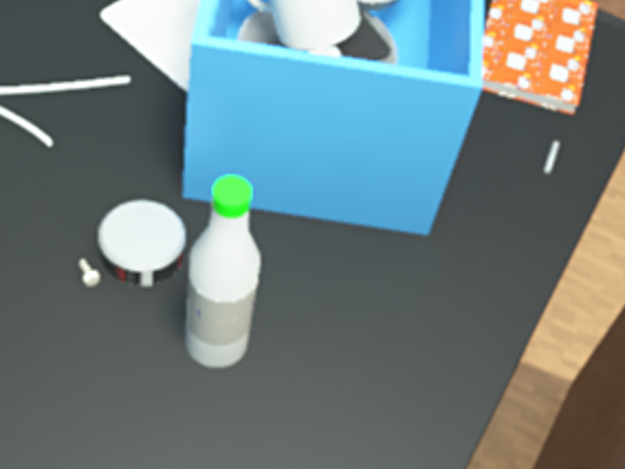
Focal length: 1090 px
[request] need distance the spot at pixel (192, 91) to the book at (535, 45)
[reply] 0.497 m
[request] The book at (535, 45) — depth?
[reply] 1.322 m
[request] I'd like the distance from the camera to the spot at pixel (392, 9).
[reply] 1.345 m
